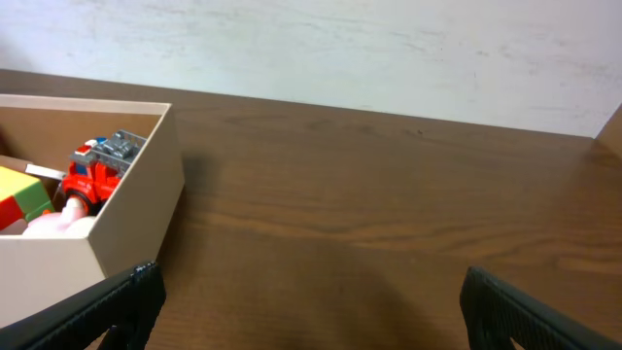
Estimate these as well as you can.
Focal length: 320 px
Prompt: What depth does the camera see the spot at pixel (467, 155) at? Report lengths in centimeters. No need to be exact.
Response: 51 centimeters

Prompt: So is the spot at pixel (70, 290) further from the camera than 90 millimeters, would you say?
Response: yes

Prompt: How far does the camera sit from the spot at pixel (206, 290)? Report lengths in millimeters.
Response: 272 millimeters

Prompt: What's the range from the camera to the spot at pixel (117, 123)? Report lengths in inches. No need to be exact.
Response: 13 inches

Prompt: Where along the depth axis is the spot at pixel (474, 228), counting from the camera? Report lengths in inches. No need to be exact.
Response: 14 inches

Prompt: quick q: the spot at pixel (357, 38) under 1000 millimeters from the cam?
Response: yes

